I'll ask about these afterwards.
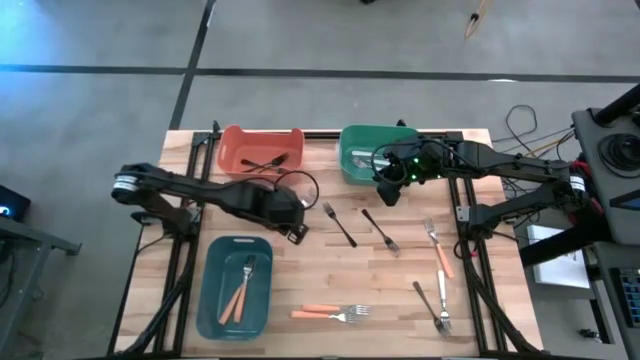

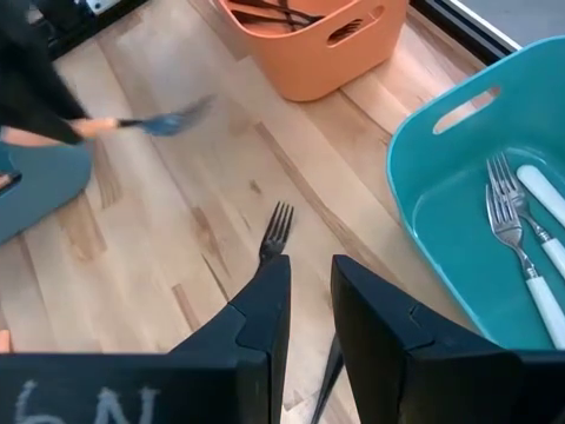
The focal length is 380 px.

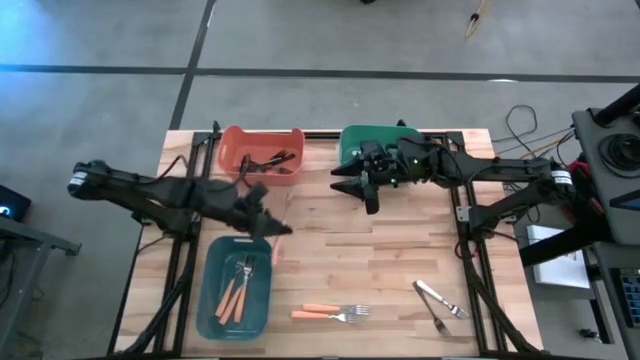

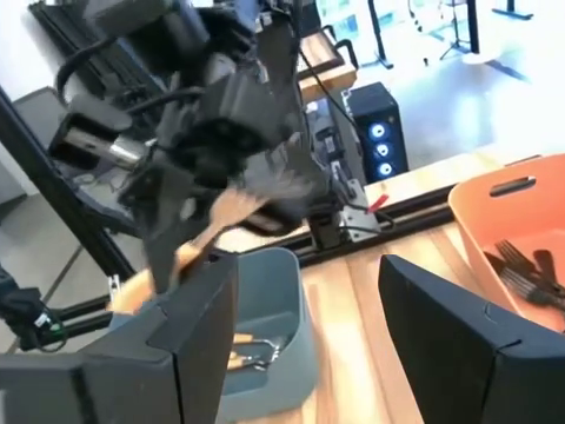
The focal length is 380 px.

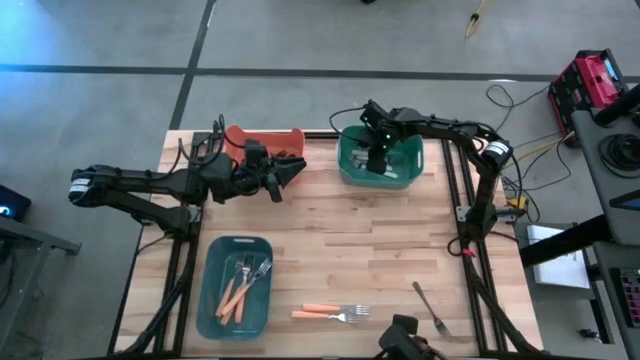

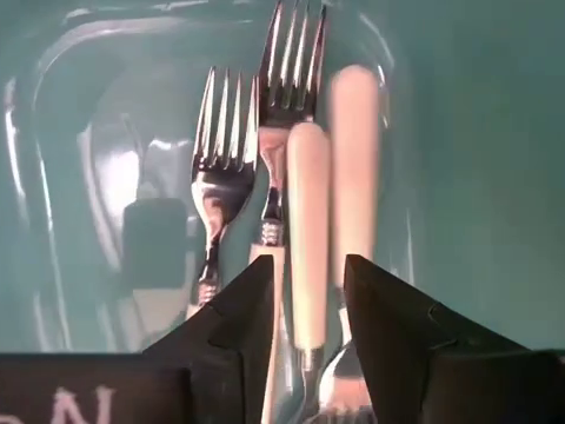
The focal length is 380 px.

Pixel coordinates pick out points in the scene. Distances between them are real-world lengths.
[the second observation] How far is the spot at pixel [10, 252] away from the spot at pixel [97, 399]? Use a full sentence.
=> A straight line from the spot at pixel [10, 252] to the spot at pixel [97, 399] would be 50.8 centimetres long.
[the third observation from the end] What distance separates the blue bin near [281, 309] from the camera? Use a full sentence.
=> The distance between the lens and the blue bin near [281, 309] is 57.7 centimetres.
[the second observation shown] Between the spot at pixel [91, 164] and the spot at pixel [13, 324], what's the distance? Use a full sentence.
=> The straight-line distance between the spot at pixel [91, 164] and the spot at pixel [13, 324] is 19.4 centimetres.
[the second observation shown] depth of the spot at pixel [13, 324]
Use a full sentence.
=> The range from the camera to the spot at pixel [13, 324] is 40.6 centimetres.
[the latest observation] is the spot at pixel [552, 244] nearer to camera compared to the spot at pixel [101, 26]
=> nope
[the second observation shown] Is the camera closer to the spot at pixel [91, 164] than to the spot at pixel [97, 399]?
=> nope
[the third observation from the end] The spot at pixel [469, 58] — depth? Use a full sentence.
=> The spot at pixel [469, 58] sits 344.9 centimetres from the camera.
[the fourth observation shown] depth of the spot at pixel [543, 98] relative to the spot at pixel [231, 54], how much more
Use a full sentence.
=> The extra depth of the spot at pixel [543, 98] over the spot at pixel [231, 54] is 212.4 centimetres.
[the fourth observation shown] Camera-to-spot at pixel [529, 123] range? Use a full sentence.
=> The spot at pixel [529, 123] sits 227.8 centimetres from the camera.
